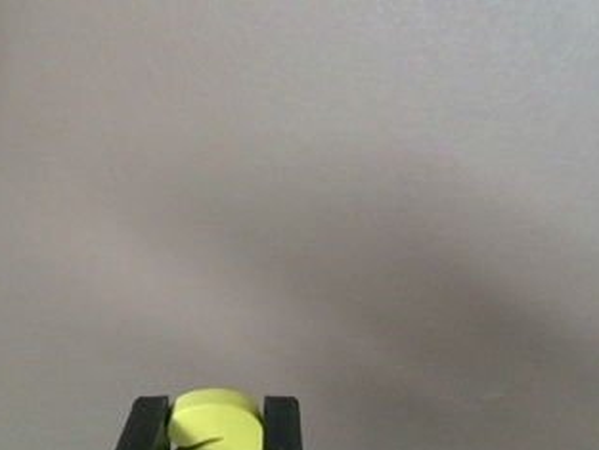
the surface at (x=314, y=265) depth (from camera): 27.9 cm
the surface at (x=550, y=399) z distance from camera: 26.9 cm
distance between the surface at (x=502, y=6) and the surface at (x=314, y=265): 11.3 cm
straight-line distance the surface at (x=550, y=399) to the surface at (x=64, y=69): 21.9 cm
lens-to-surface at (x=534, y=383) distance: 26.9 cm
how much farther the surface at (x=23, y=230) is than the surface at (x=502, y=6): 5.4 cm
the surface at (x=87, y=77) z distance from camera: 28.5 cm
